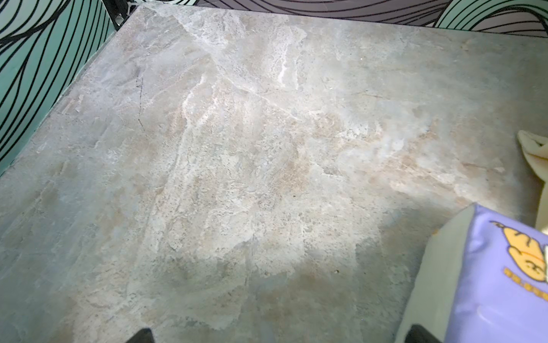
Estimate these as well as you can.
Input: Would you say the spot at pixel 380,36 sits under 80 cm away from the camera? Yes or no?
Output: Yes
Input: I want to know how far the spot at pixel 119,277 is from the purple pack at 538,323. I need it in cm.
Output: Around 20.7 cm, point to point.
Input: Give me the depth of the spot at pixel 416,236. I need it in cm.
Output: Somewhere near 17.1 cm.
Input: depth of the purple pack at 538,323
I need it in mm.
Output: 91 mm from the camera.
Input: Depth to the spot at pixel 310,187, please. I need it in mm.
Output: 195 mm.
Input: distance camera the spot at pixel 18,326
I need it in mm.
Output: It's 142 mm away.
